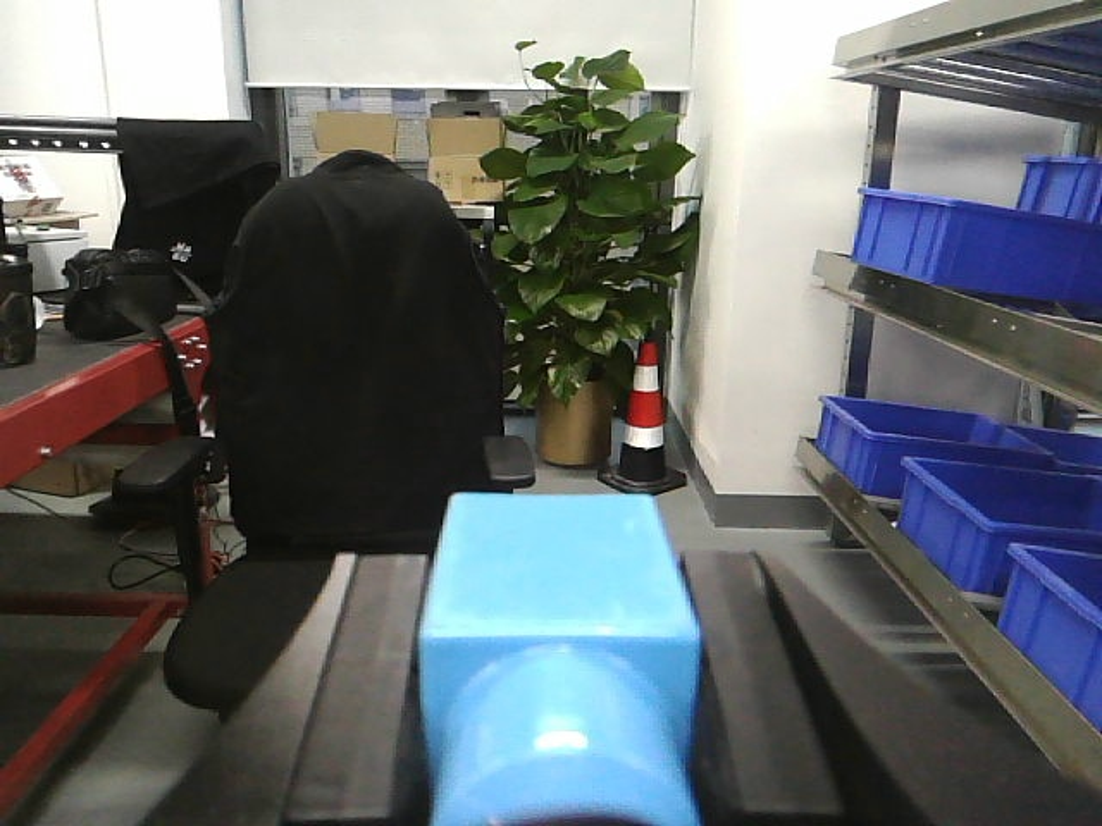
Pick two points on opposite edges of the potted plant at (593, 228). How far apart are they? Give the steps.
True size ≈ 127.1 cm
Opposite edges: (577, 58), (612, 415)
Size in the image = √((612 - 577)² + (415 - 58)²) = 359 px
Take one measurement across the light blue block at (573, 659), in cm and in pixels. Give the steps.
True size ≈ 2.8 cm
Opposite edges: (419, 659), (701, 659)
Size in the image = 701 - 419 = 282 px
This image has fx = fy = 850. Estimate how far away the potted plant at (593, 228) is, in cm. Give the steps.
Distance from the camera = focal length × true size / size in the image = 850 × 127.1 / 359 = 300.9 cm
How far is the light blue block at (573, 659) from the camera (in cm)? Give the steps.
Distance from the camera = focal length × true size / size in the image = 850 × 2.8 / 282 = 8.4 cm
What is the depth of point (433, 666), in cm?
8.5
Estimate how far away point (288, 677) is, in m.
0.085
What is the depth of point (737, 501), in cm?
274.2
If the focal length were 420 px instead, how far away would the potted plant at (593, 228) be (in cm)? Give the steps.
Distance from the camera = focal length × true size / size in the image = 420 × 127.1 / 359 = 148.7 cm
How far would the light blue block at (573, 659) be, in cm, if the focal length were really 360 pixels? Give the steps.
Distance from the camera = focal length × true size / size in the image = 360 × 2.8 / 282 = 3.6 cm
